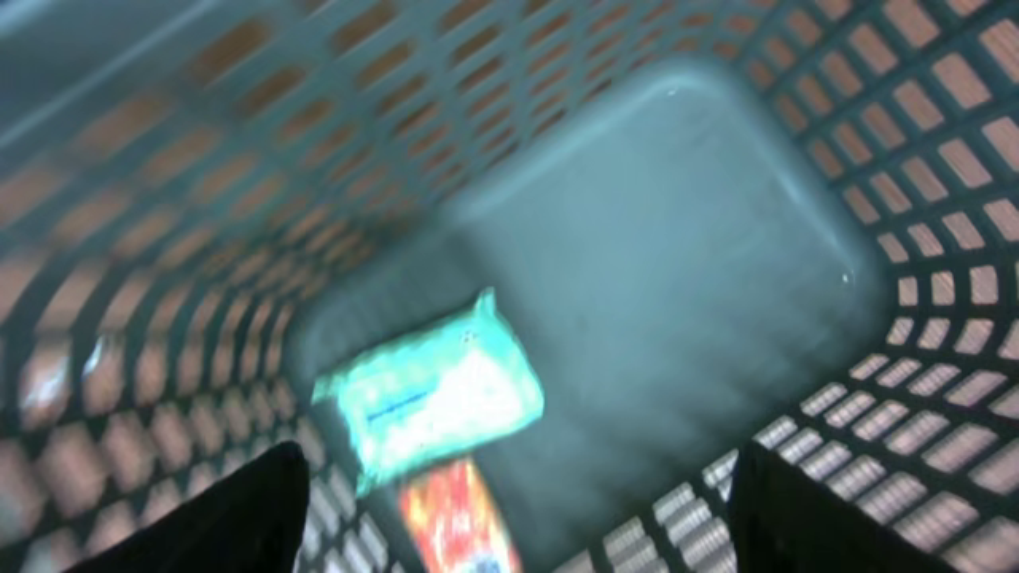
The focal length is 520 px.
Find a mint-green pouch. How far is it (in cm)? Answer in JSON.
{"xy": [437, 392], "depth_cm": 31.1}
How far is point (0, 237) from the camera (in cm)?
14.6
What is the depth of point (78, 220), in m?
0.157
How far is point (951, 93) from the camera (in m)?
0.233
